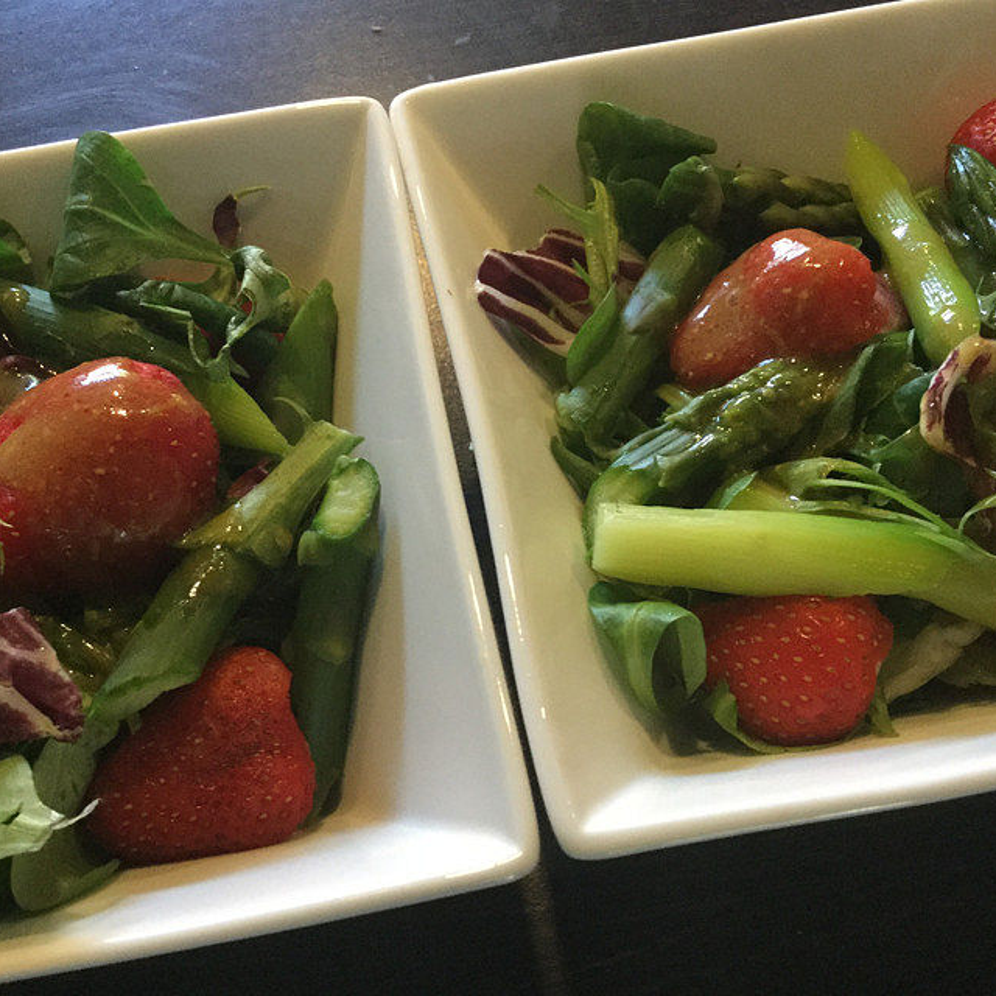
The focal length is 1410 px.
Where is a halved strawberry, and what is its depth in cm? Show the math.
Pixel: (783, 307)
Edges: (668, 347), (880, 276)
Span in the image = √((880 - 668)² + (347 - 276)²) = 224 px
Actual span ≈ 4.1 cm
Depth = focal length × actual span / span in the image = 1410 × 4.1 / 224 = 25.8 cm
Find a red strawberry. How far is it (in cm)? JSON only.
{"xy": [92, 478], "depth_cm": 23.1}
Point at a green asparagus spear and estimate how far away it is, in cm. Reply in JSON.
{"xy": [830, 565], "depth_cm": 23.2}
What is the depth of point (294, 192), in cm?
28.1
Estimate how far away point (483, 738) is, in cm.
21.5
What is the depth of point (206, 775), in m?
0.227
